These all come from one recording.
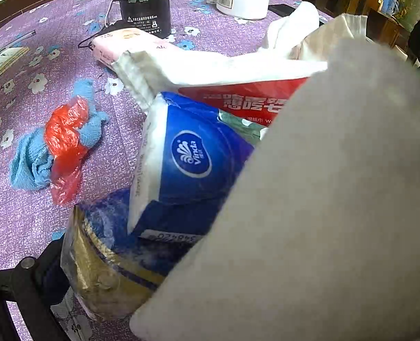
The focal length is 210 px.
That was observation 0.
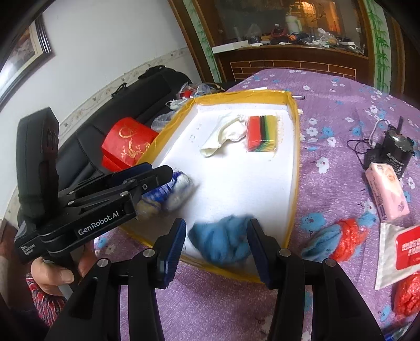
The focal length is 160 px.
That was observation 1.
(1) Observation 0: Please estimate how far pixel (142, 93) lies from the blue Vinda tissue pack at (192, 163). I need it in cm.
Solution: 4.6
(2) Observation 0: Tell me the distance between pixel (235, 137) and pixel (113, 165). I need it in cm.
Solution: 8.2
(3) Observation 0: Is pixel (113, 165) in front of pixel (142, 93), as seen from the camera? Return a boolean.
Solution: False
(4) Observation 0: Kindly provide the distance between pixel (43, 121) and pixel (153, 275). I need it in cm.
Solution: 16.1
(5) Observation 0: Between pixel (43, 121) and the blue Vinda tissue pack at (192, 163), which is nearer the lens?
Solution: blue Vinda tissue pack at (192, 163)
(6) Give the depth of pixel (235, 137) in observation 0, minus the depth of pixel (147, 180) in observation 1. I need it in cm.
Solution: -5.1
